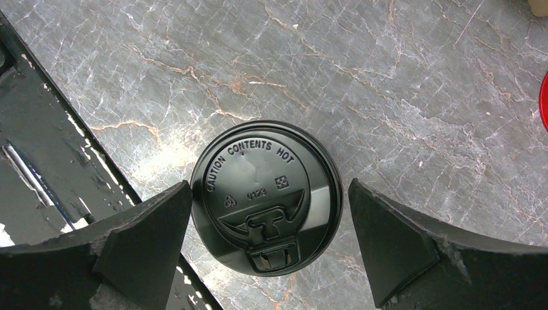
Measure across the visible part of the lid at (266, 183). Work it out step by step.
Actual span ≈ 8.4 cm
Edge pixels: (265, 120), (269, 275)
Span in the image = sqrt((269 - 265)^2 + (275 - 120)^2) = 155 px
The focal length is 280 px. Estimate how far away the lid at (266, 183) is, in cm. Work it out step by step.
Depth = focal length * actual span / span in the image = 280 * 8.4 / 155 = 15.2 cm
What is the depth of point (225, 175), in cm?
15.2
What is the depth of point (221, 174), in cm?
15.2
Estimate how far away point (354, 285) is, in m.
0.253
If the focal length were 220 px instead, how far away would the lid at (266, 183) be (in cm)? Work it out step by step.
Depth = focal length * actual span / span in the image = 220 * 8.4 / 155 = 11.9 cm
